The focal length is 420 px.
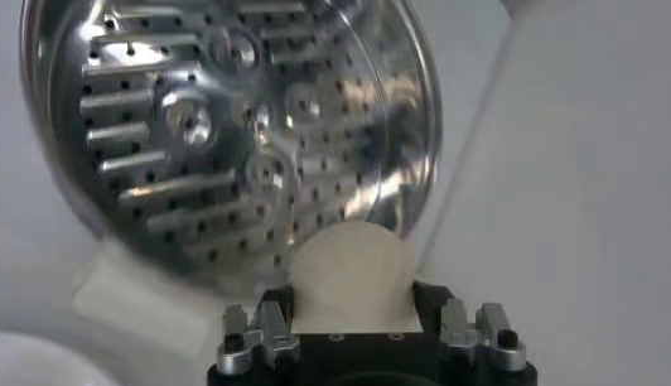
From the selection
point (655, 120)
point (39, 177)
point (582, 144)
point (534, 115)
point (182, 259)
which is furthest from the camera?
point (534, 115)

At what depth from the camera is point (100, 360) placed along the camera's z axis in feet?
1.305

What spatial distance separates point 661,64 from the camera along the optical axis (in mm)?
492

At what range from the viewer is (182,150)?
0.322m

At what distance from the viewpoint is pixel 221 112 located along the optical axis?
1.120ft

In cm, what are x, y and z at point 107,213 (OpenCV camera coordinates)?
(-15.7, 1.4, 28.6)

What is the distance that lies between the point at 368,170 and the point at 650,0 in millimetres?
495

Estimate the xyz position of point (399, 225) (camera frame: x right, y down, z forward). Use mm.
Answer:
(52, 26, 338)

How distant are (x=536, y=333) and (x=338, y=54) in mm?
350

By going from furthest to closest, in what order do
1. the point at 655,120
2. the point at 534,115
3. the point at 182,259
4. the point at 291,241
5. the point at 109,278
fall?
1. the point at 534,115
2. the point at 655,120
3. the point at 291,241
4. the point at 182,259
5. the point at 109,278

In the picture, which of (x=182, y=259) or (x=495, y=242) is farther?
(x=495, y=242)

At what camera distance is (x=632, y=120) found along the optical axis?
0.481 m

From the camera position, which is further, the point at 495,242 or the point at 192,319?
the point at 495,242

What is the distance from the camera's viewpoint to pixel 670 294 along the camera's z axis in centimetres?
35.5

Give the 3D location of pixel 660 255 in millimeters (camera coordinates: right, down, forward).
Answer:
(301, 58, 379)

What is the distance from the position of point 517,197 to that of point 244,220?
1.256 feet

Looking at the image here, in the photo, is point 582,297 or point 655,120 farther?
point 655,120

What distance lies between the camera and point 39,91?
0.228m

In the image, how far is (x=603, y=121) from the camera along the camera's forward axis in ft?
1.678

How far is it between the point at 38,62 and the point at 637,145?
0.551 m

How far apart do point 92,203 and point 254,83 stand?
0.161 meters

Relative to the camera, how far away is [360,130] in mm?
402

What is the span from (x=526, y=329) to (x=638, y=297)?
11.2cm
